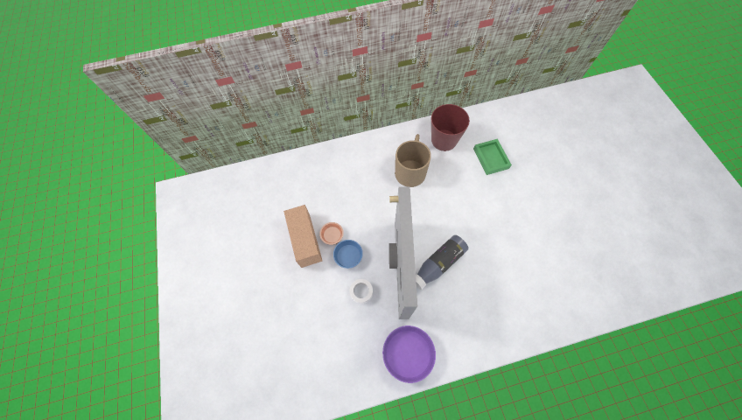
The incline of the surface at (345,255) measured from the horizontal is 0 degrees.
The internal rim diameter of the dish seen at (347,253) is 59 mm.
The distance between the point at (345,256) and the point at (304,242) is 97 mm.
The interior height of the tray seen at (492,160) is 11 mm.
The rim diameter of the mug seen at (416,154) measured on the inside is 72 mm.
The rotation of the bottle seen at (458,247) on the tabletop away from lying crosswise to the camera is 41 degrees.
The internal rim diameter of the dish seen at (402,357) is 97 mm.
